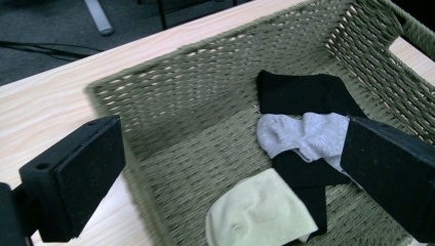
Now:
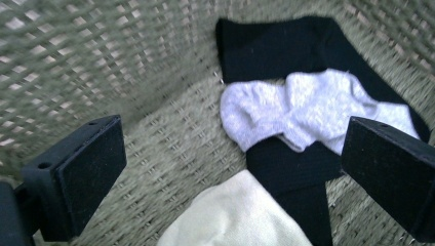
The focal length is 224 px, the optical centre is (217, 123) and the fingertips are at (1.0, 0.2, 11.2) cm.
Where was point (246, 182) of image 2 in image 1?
[273, 175]
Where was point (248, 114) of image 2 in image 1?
[276, 134]
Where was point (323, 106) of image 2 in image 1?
[327, 135]
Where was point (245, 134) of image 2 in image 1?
[273, 147]
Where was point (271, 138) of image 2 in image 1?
[290, 151]
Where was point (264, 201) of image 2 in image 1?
[283, 187]
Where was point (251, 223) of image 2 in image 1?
[274, 200]
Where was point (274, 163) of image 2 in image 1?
[291, 167]
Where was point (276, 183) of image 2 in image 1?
[291, 181]
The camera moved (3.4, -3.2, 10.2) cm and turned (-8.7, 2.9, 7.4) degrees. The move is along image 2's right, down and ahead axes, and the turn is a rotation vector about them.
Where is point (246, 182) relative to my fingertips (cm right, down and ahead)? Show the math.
In image 1: (273, 175)
Lens distortion: small
Corrected for the turn = (273, 175) rotated by (8.7, -2.9, -7.4) degrees = (264, 133)
Parallax in y = 133 - 182 = -49 px
Pixels from centre = 133 - 123 = 10 px
Depth = (focal length * move down - pixels from centre * move ahead) / parallax = (224 * (-3.2) - 10 * 10.2) / (-49) = (-716.8 - 102) / (-49) = -818.8 / (-49) = 16.7 cm
Right of the camera = (x - centre x) * depth / focal length = (246 - 217) * 16.7 / 224 = 2.2 cm
Down from the camera = (y - centre y) * depth / focal length = (182 - 123) * 16.7 / 224 = 4.4 cm
Offset = (right, down, depth) - fingertips = (2.2, 4.4, 16.7) - (1.0, 0.2, 11.2) = (1.2, 4.2, 5.5) cm
Between the fingers? no
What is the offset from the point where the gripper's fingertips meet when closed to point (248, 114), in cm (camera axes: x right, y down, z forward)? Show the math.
In image 1: (276, 134)
Lens distortion: small
Corrected for the turn = (276, 134) rotated by (8.7, -2.9, -7.4) degrees = (263, 93)
Parallax in y = 93 - 114 = -21 px
Pixels from centre = 93 - 123 = -30 px
Depth = (focal length * move down - pixels from centre * move ahead) / parallax = (224 * (-3.2) - (-30) * 10.2) / (-21) = (-716.8 - (-306)) / (-21) = -410.8 / (-21) = 19.6 cm
Right of the camera = (x - centre x) * depth / focal length = (248 - 217) * 19.6 / 224 = 2.7 cm
Down from the camera = (y - centre y) * depth / focal length = (114 - 123) * 19.6 / 224 = -0.8 cm
Offset = (right, down, depth) - fingertips = (2.7, -0.8, 19.6) - (1.0, 0.2, 11.2) = (1.7, -1.0, 8.4) cm
Between the fingers? no
